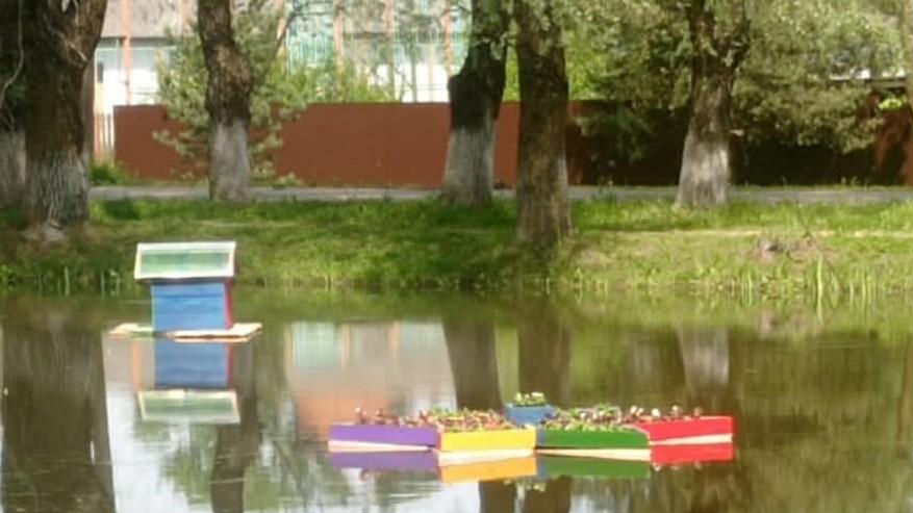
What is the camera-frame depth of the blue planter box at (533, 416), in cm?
1632.8
